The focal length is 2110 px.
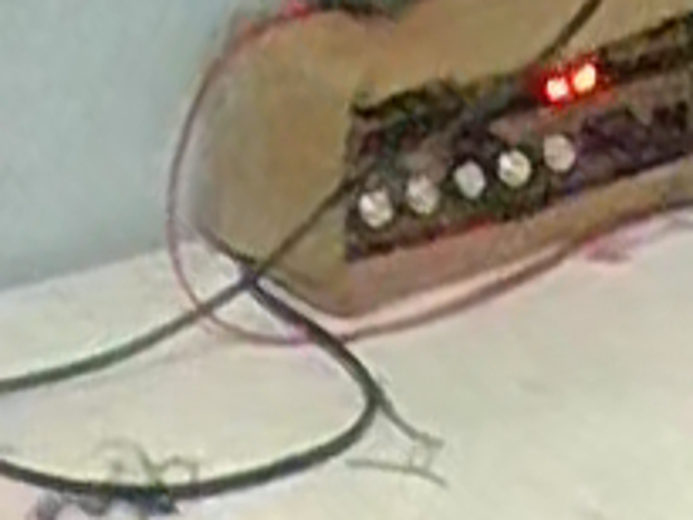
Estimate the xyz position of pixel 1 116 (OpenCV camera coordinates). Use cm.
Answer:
(-10.8, -4.5, 65.6)

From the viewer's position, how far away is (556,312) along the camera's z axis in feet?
2.14

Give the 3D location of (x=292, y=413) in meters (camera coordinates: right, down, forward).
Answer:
(-0.015, 0.043, 0.587)

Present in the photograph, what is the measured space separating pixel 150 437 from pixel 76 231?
0.14 m

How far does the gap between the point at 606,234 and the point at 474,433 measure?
12.7 cm

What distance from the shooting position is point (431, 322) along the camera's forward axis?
64.8 cm

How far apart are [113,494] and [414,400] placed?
9.5 centimetres

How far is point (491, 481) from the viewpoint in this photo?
0.57 m

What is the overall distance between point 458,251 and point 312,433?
0.12 meters

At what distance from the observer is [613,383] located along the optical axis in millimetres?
616

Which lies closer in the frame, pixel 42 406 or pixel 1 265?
pixel 42 406

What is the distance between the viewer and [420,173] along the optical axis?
0.66 m

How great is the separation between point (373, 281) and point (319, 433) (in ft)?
0.29

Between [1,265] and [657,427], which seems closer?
[657,427]

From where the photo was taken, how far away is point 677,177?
28.17 inches

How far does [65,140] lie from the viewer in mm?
673

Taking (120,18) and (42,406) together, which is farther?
(120,18)

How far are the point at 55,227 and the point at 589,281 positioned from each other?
0.17 m

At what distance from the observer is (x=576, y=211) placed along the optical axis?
2.291 feet

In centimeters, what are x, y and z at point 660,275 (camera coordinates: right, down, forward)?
(9.9, 0.5, 67.3)

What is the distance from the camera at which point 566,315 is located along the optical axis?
2.139 feet
